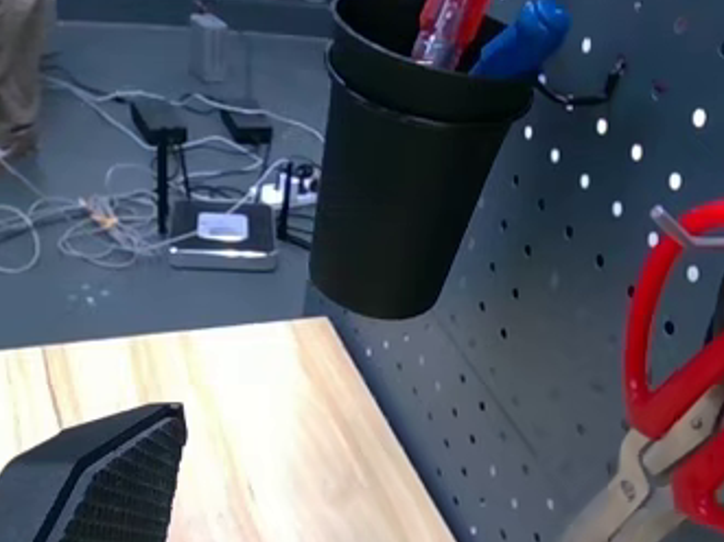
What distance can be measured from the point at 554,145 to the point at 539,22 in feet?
0.26

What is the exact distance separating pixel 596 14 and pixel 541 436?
0.18 metres

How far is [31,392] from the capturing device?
537 mm

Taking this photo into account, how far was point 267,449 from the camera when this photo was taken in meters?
0.52

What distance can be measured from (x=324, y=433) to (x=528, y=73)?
30.4cm

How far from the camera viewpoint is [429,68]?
0.945 feet

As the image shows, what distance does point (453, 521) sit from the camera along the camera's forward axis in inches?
19.07

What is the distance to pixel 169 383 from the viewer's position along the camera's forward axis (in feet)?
1.85

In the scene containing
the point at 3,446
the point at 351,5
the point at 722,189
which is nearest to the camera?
the point at 722,189

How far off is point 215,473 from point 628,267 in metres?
0.29

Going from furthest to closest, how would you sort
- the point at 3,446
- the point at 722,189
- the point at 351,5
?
1. the point at 3,446
2. the point at 351,5
3. the point at 722,189

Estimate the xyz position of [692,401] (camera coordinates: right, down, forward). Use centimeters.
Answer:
(9.1, 3.6, 23.3)

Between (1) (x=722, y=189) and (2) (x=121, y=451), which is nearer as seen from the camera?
(2) (x=121, y=451)

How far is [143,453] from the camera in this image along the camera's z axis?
3.50 inches

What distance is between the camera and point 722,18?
27.0cm

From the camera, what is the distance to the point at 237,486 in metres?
0.49

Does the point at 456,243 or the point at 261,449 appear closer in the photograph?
the point at 456,243

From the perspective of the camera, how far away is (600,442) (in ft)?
1.13

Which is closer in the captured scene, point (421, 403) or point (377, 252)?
point (377, 252)

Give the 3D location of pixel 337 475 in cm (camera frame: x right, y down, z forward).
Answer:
(-1.4, 12.3, 51.1)

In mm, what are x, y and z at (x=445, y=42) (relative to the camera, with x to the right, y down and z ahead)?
(30, -81, 316)

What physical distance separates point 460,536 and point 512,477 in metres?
0.08

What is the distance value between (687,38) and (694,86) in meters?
0.02
